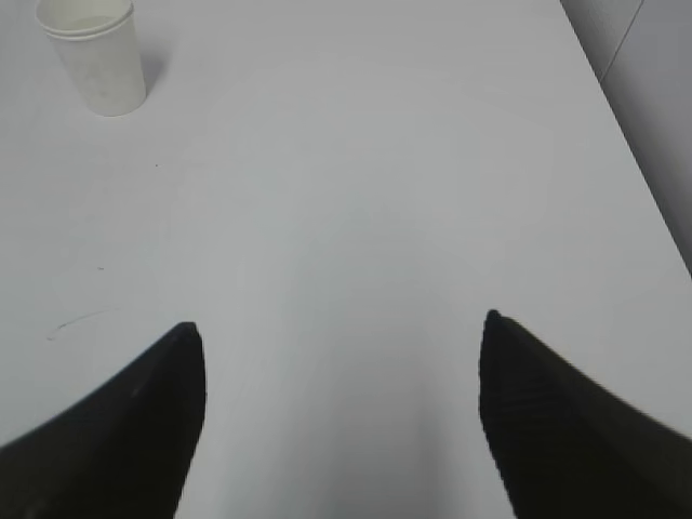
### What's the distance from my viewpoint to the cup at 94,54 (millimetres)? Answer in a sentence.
The cup at 94,54 sits 415 millimetres from the camera.

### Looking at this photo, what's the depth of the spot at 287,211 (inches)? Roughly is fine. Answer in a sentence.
The camera sees the spot at 287,211 at a depth of 16 inches.

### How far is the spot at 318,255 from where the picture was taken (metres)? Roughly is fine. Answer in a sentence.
The camera sees the spot at 318,255 at a depth of 0.39 metres.

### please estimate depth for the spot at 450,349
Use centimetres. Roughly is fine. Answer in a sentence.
The camera is separated from the spot at 450,349 by 35 centimetres.

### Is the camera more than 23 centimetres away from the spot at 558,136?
Yes.

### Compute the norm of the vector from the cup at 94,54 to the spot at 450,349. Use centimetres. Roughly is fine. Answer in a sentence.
The Euclidean distance from the cup at 94,54 to the spot at 450,349 measures 35 centimetres.

